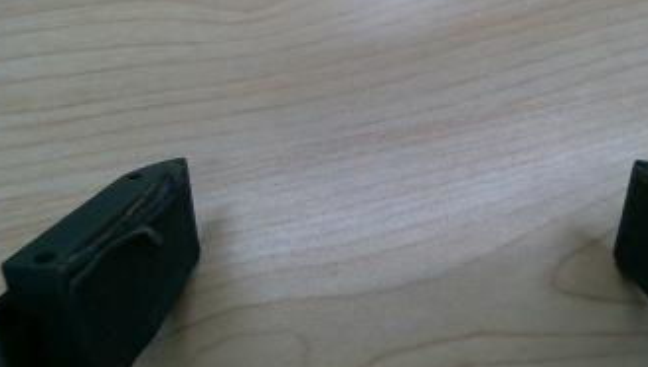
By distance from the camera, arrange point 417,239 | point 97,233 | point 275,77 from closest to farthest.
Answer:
1. point 97,233
2. point 417,239
3. point 275,77

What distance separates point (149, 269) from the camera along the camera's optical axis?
7.3cm

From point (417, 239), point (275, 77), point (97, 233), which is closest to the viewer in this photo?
point (97, 233)

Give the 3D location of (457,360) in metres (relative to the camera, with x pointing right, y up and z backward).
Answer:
(0.027, -0.036, -0.086)

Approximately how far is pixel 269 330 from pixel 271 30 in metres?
0.081

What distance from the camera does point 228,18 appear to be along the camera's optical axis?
126 millimetres

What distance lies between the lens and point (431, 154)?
0.104 m

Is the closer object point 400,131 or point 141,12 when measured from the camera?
point 400,131

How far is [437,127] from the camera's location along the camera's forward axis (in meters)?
0.107

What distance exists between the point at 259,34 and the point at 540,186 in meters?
0.086

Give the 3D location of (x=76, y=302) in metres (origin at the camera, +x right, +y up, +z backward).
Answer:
(-0.032, -0.015, -0.059)

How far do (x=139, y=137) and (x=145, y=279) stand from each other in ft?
0.171

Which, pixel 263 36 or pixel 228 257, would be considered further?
pixel 263 36

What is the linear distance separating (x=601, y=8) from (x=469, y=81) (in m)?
0.049

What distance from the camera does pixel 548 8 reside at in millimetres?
118

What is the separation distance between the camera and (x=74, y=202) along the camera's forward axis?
0.353 feet

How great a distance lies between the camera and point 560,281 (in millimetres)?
90

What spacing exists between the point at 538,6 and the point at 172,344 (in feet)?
0.425

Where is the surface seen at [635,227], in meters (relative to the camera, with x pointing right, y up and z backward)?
(0.057, -0.008, -0.073)

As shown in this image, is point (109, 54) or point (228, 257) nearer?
point (228, 257)

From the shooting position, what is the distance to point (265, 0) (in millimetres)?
127

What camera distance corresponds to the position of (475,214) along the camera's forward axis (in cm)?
9.7
